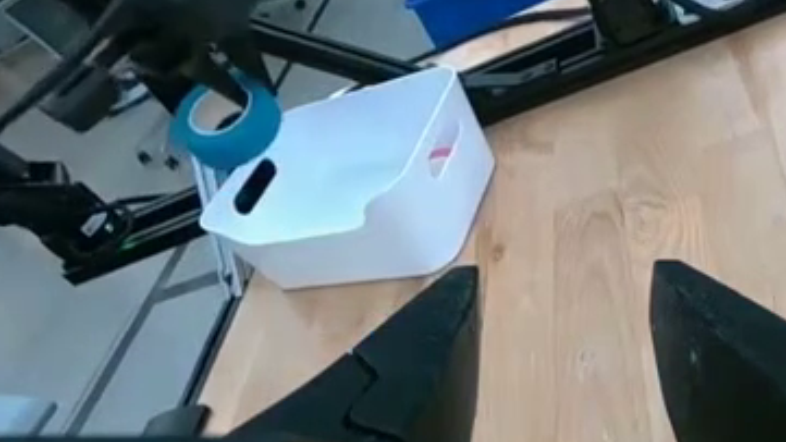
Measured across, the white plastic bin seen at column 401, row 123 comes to 0.213 metres.
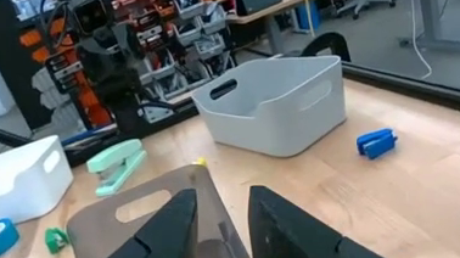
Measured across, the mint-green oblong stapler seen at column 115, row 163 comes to 0.056 metres.
